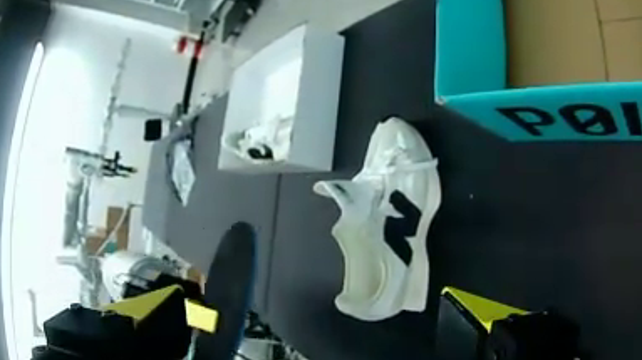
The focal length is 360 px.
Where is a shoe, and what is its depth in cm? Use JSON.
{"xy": [383, 233], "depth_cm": 43.5}
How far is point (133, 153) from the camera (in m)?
4.39
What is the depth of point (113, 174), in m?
1.74
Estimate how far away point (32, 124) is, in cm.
364.8
